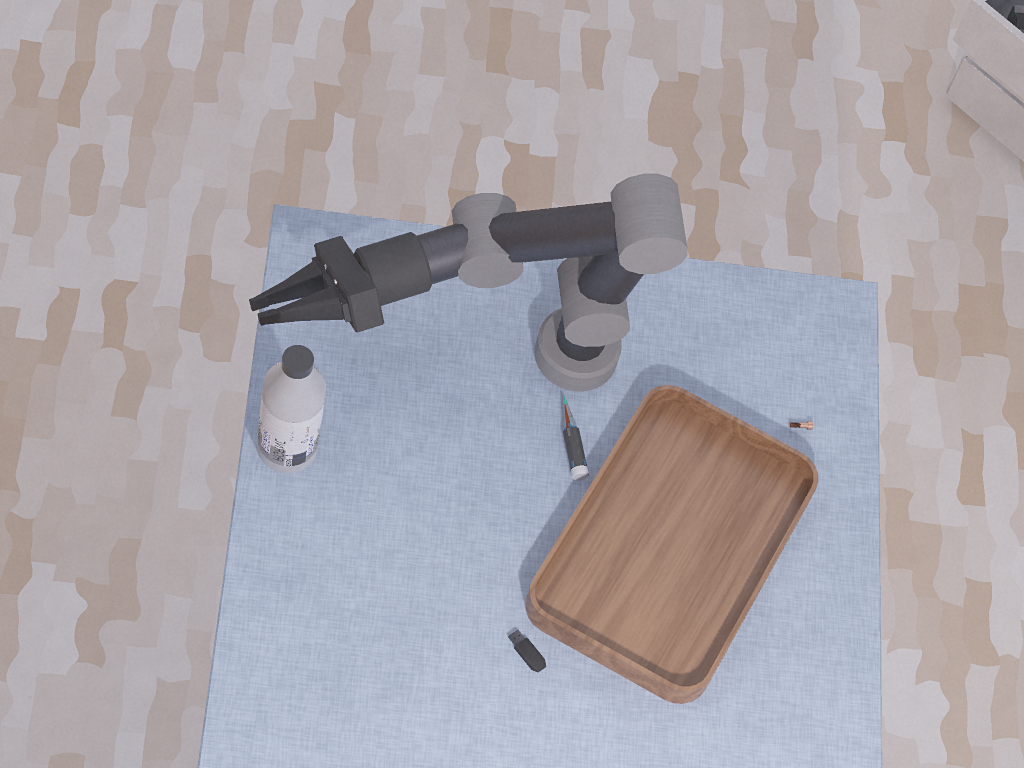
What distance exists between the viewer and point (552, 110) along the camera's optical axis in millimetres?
3782

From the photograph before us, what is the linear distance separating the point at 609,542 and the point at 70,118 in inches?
56.92

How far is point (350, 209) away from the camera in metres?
3.65

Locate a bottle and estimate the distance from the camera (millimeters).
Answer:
[291,412], 2420 millimeters

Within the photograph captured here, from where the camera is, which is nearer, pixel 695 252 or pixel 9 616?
pixel 9 616

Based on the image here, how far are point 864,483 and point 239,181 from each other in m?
1.34

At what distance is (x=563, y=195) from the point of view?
370.9 centimetres

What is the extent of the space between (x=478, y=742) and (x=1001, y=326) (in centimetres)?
154.5

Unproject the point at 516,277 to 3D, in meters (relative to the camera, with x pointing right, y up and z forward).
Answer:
(0.005, 0.107, 2.551)

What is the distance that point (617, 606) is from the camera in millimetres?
2501

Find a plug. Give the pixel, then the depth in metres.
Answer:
[527, 651], 2.458 metres

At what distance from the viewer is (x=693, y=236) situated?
3.70 metres

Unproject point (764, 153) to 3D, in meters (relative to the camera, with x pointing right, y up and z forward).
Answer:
(0.377, 0.344, 3.796)

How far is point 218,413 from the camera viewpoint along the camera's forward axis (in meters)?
3.45

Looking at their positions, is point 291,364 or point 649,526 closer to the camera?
point 291,364

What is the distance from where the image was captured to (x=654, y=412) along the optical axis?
8.581ft

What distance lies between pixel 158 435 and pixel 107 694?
0.38 meters

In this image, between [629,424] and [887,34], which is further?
[887,34]

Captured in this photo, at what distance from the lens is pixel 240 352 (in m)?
3.51
